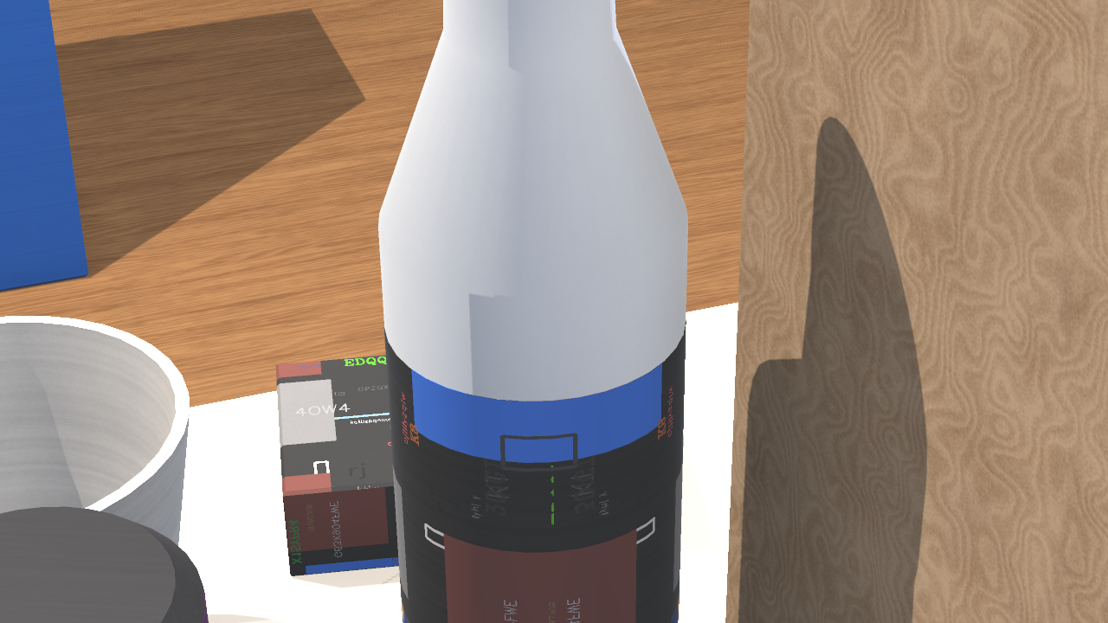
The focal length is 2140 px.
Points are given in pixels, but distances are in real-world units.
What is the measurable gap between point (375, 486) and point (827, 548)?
0.443 feet

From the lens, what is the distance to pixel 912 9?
361 mm

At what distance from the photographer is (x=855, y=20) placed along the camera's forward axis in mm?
379

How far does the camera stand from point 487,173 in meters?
0.39

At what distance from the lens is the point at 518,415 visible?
40.2cm

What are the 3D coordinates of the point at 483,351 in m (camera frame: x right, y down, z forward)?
(-0.013, 0.007, 0.396)

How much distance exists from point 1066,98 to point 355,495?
251 millimetres

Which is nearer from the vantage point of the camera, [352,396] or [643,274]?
[643,274]

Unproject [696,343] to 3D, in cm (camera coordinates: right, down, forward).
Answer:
(4.2, 0.9, 63.1)

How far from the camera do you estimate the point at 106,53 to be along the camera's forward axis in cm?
227.1

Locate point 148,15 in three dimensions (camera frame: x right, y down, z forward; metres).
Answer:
(-0.447, -0.327, 2.356)

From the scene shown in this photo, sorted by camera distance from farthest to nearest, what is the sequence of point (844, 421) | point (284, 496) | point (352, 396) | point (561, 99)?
point (352, 396) > point (284, 496) > point (844, 421) > point (561, 99)

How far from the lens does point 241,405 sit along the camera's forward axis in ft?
1.99

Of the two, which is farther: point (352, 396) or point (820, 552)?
point (352, 396)

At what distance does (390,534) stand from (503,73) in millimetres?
187

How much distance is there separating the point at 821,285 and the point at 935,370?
0.04 meters

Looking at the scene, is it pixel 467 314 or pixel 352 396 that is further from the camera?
pixel 352 396

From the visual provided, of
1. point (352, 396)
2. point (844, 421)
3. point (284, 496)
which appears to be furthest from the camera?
point (352, 396)

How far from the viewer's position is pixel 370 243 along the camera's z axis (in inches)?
75.49

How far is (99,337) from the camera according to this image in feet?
1.61

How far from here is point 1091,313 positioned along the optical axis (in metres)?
0.33

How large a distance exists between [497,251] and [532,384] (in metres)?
0.03

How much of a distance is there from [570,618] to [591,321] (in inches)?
2.73
